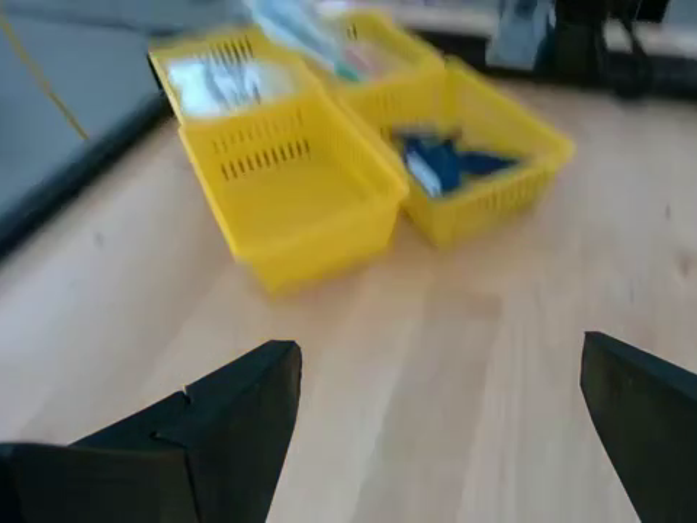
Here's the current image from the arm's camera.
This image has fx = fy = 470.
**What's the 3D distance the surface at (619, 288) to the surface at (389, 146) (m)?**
Around 0.215 meters.

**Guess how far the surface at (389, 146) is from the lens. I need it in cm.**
Around 40.4 centimeters.

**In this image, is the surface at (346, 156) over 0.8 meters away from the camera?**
Nope.

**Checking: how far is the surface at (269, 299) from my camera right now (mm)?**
Around 314 millimeters.

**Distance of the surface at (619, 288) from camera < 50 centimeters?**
Yep.

